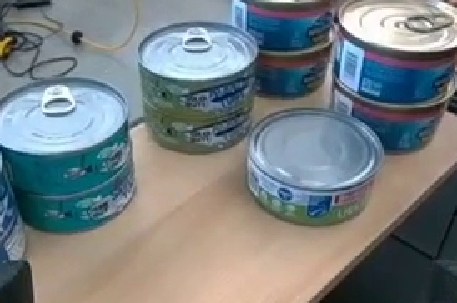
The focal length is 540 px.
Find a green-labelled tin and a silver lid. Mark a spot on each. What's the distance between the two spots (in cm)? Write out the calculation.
Green-labelled tin: pixel (57, 130), depth ≈ 32.4 cm
Silver lid: pixel (314, 149), depth ≈ 34.8 cm
Offset across the image ≈ 16.0 cm
Depth offset = 34.8 - 32.4 = 2.4 cm
Straight-line distance = sqrt(offset across the image^2 + depth offset^2) = sqrt(16.0^2 + 2.4^2) = 16.2 cm
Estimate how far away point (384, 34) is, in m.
0.35
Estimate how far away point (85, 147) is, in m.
0.31
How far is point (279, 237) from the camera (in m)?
0.34
